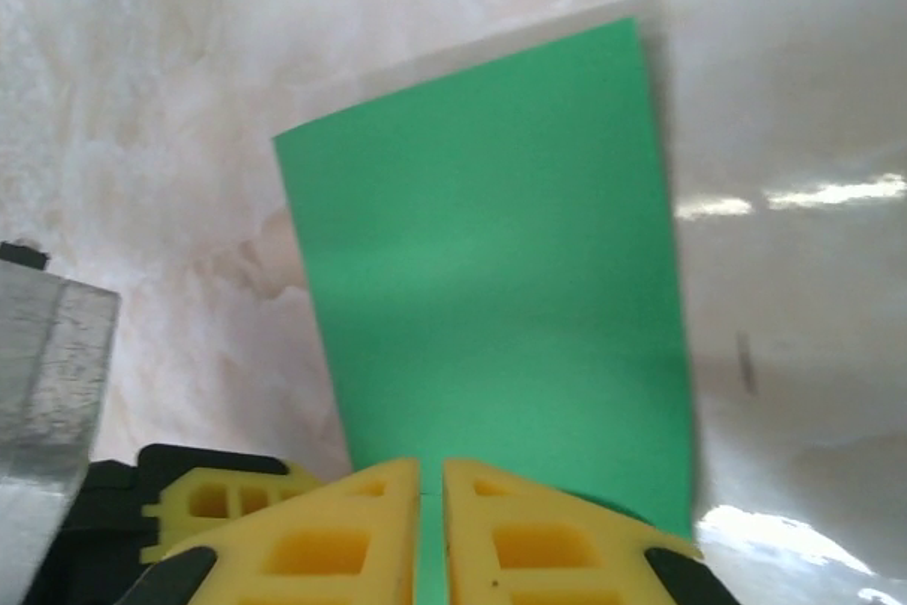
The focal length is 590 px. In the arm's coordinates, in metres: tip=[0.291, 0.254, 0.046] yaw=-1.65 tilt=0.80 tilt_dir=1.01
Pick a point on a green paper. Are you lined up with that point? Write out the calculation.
Green paper: at (483, 215)
Going straight down, the gripper lands at: (555, 418)
Gap right in the picture ~ -0.017 m
Gap up in the picture ~ 0.041 m
Picture right, in the arm's axes = (cos(yaw), sin(yaw)) = (cos(-1.65), sin(-1.65)) = (-0.079, -0.997)
Picture up, in the arm's axes = (-sin(yaw), cos(yaw)) = (0.997, -0.079)
Move = gap right * picture right + gap up * picture up = -0.017 * (-0.079, -0.997) + 0.041 * (0.997, -0.079) = (0.042, 0.014) m
New position = tip + move = (0.291, 0.254) + (0.042, 0.014) = (0.333, 0.268) m
Length of the move = sqrt(0.042**2 + 0.014**2) = 0.044 m
Lined up (within 0.02 m)? 0.044 >= 0.02, so no
